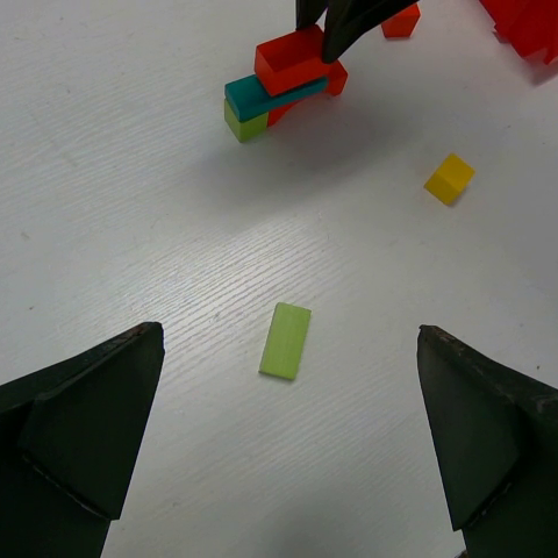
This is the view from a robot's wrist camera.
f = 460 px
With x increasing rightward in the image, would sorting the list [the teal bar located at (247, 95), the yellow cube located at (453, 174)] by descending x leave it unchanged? no
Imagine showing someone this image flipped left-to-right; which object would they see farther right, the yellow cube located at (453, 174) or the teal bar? the teal bar
